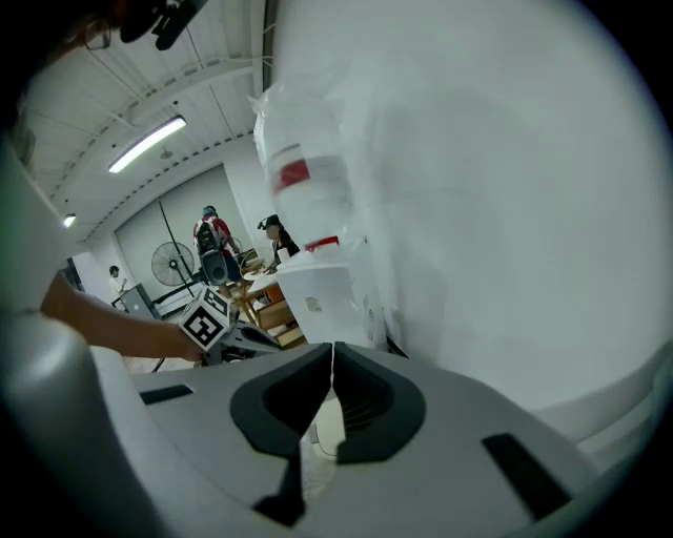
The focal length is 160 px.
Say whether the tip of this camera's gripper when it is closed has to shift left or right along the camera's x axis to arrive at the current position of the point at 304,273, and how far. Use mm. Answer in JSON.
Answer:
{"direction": "left", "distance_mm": 96}

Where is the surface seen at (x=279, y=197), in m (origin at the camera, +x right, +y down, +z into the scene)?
(-0.174, -0.203, 0.435)

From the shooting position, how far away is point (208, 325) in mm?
200

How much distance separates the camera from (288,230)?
502mm

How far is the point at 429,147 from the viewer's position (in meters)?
0.308

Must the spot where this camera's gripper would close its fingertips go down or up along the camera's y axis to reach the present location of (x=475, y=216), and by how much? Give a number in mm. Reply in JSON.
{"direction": "up", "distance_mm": 161}

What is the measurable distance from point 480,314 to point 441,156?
0.423m

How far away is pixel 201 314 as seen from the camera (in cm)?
19.6

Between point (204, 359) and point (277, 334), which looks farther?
point (277, 334)

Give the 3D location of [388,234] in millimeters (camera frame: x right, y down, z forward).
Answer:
(207, -126, 629)

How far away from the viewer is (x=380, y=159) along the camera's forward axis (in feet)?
1.596

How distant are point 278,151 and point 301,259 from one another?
0.336m

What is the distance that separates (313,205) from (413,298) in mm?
533

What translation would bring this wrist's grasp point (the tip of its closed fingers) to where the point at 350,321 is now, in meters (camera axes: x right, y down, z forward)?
(0.049, 0.132, 0.405)

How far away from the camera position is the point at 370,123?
436 millimetres

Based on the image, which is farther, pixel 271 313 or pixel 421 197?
pixel 271 313

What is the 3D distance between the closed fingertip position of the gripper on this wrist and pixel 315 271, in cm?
36.2

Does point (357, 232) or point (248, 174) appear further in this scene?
point (248, 174)

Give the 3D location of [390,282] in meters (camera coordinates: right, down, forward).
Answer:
(0.256, 0.081, 0.749)

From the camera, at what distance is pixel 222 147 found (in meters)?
2.630

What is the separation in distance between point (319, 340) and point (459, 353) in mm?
545

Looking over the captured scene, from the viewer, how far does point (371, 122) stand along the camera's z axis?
0.428 meters

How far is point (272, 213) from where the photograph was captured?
332.9 cm

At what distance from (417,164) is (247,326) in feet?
1.900

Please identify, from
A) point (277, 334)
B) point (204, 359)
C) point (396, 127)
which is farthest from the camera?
point (277, 334)

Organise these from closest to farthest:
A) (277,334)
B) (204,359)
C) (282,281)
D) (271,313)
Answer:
(204,359), (282,281), (271,313), (277,334)

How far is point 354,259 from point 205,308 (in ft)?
1.264
